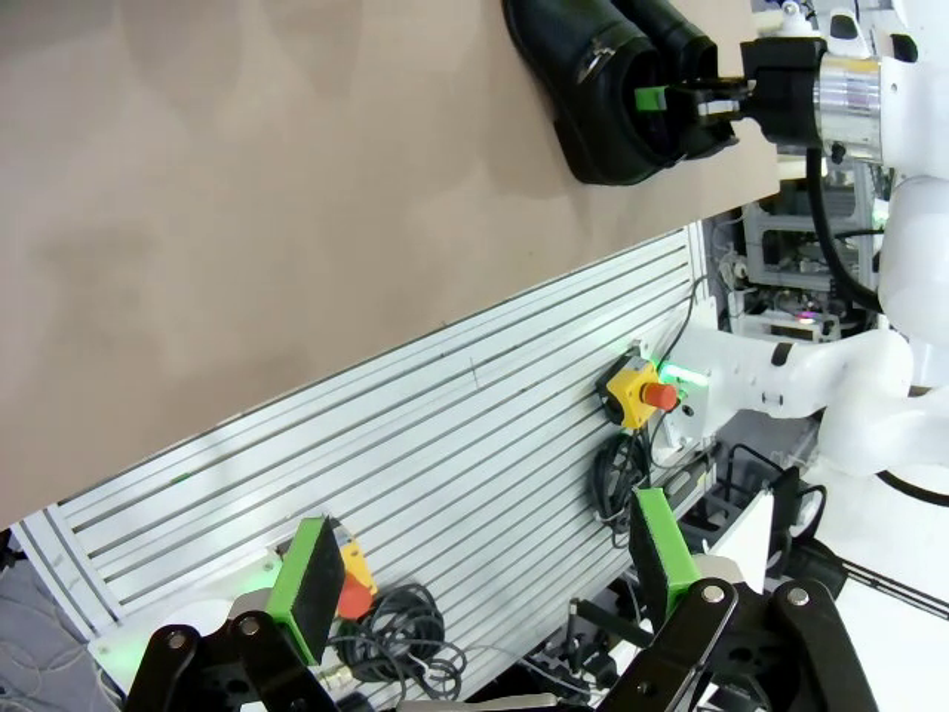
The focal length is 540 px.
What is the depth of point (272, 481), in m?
0.505
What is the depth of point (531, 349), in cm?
68.5
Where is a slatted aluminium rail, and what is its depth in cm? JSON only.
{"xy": [447, 448], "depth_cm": 63.2}
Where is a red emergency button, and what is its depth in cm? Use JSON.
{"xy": [660, 396], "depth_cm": 71.7}
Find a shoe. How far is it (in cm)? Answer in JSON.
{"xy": [590, 58], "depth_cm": 39.3}
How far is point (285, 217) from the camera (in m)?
0.338
